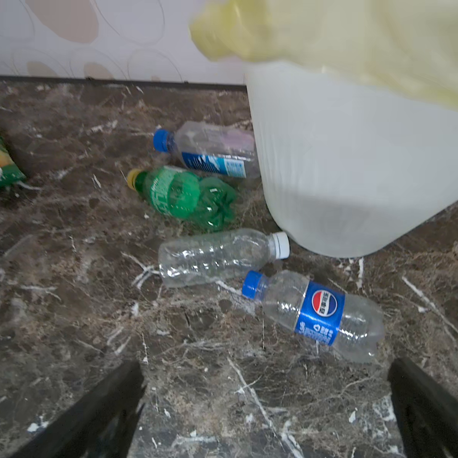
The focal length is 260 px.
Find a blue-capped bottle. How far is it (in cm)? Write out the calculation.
Position in the image: (339, 318)
Opposite edges: (242, 285), (382, 338)
Size in pixels = sqrt((382 - 242)^2 + (338 - 285)^2) = 150 px
Actual size: about 15.5 cm
Depth = focal length * actual size / size in pixels = 260 * 15.5 / 150 = 26.9 cm
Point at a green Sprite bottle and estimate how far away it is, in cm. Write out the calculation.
Position in the image: (196, 199)
Opposite edges: (172, 215), (190, 172)
Size in pixels = sqrt((190 - 172)^2 + (215 - 172)^2) = 47 px
Actual size: about 5.7 cm
Depth = focal length * actual size / size in pixels = 260 * 5.7 / 47 = 31.5 cm
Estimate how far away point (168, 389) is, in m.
0.292
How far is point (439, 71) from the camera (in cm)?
9.1
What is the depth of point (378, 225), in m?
0.228
